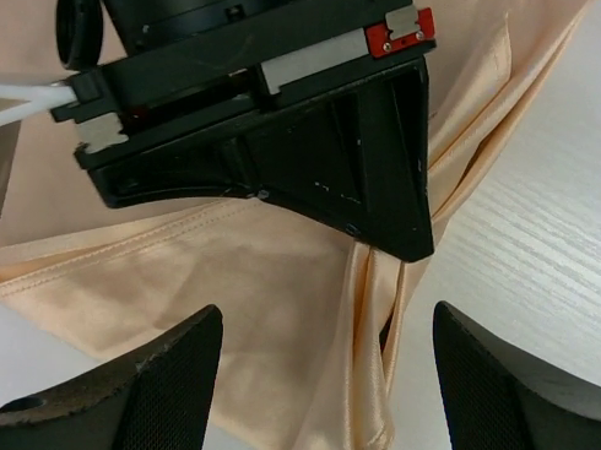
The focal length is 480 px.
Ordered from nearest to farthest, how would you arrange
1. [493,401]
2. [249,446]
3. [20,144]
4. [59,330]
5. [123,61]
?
[493,401]
[123,61]
[249,446]
[59,330]
[20,144]

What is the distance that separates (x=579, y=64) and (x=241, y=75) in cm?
15.6

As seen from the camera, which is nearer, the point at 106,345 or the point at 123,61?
the point at 123,61

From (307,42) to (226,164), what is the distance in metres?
0.041

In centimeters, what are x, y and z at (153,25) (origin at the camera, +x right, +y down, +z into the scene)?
(-3.6, -4.9, 12.3)

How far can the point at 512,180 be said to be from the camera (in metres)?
0.202

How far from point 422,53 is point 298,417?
6.12 inches

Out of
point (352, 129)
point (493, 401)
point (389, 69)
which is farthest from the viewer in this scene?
point (352, 129)

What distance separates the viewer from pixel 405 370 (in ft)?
0.666

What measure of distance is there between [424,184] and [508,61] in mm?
67

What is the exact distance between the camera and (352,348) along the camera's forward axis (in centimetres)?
19.0

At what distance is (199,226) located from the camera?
22.9 cm

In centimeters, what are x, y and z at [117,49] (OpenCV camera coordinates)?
(-9.2, -8.8, 25.1)

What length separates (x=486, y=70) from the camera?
18.9 cm

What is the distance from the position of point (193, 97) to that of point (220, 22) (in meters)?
0.019

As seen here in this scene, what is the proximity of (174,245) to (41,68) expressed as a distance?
12.0cm

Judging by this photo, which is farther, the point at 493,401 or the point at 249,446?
the point at 249,446

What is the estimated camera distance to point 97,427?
7.2 centimetres

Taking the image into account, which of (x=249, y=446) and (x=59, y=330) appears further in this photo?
(x=59, y=330)

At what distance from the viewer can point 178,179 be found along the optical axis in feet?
0.447

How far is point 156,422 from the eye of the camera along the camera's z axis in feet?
0.311

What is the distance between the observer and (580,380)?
0.281 ft

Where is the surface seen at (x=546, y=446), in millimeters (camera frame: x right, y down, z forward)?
(37, 34, 68)
